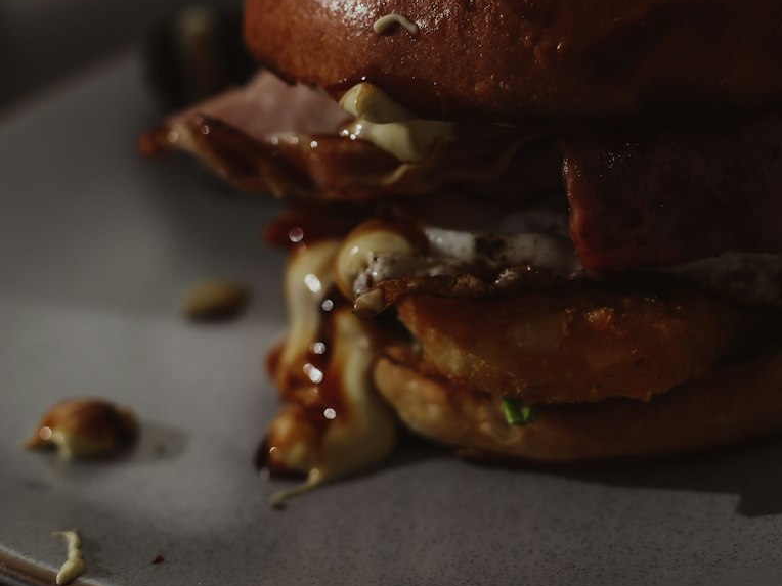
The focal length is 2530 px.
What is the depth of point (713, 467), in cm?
38.9
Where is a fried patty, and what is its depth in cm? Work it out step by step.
Location: (575, 342)
Edges: (420, 342), (747, 335)
Span in the image = √((747 − 420)² + (342 − 335)²) = 327 px
Physical span ≈ 5.0 cm
Distance from the camera = focal length × physical span ÷ span in the image = 2530 × 5.0 ÷ 327 = 38.7 cm
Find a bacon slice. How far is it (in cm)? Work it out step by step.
Location: (324, 154)
Edges: (143, 136), (554, 173)
Span in the image = √((554 − 143)² + (173 − 136)²) = 413 px
Physical span ≈ 6.6 cm
Distance from the camera = focal length × physical span ÷ span in the image = 2530 × 6.6 ÷ 413 = 40.4 cm
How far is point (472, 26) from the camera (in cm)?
37.8
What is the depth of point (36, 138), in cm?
50.4
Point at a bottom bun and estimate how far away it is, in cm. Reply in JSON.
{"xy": [697, 400], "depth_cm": 39.1}
